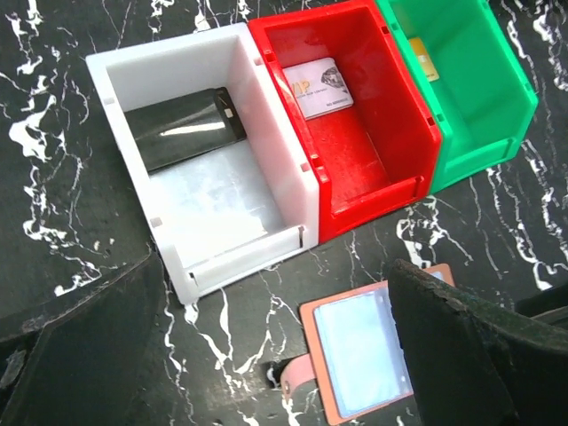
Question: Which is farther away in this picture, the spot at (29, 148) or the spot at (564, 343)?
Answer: The spot at (29, 148).

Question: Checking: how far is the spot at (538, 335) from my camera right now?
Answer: 0.075 meters.

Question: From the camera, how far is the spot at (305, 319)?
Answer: 0.334 meters.

